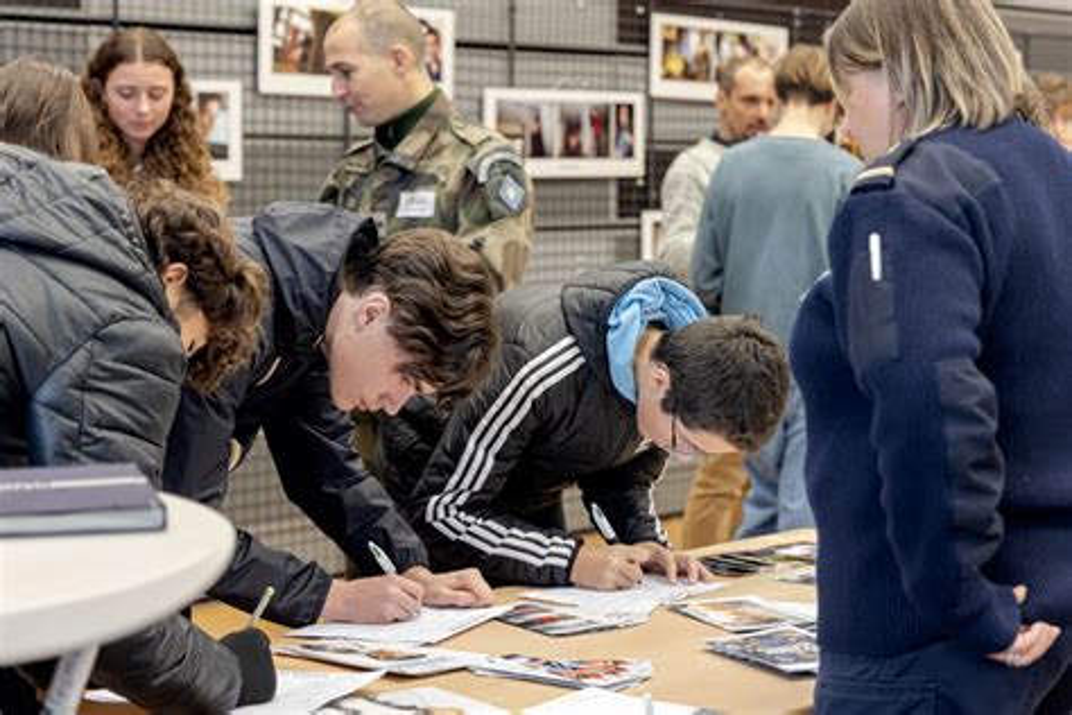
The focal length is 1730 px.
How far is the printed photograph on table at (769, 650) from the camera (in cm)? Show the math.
Endpoints: (707, 649), (819, 649)
Actual size: about 15.4 cm
Size in pixels = 819 - 707 = 112 px
Depth = focal length * actual size / size in pixels = 1730 * 15.4 / 112 = 237.9 cm
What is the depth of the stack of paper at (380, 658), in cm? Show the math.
Endpoints: (282, 646), (470, 668)
Actual size: about 25.4 cm
Size in pixels = sqrt((470 - 282)^2 + (668 - 646)^2) = 189 px
Depth = focal length * actual size / size in pixels = 1730 * 25.4 / 189 = 232.5 cm
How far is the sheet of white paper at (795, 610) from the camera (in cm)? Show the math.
Endpoints: (767, 604), (817, 607)
Actual size: about 7.5 cm
Size in pixels = sqrt((817 - 767)^2 + (607 - 604)^2) = 50 px
Depth = focal length * actual size / size in pixels = 1730 * 7.5 / 50 = 259.5 cm
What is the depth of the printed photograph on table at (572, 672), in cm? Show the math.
Endpoints: (469, 668), (652, 676)
Actual size: about 24.0 cm
Size in pixels = sqrt((652 - 469)^2 + (676 - 668)^2) = 183 px
Depth = focal length * actual size / size in pixels = 1730 * 24.0 / 183 = 226.9 cm
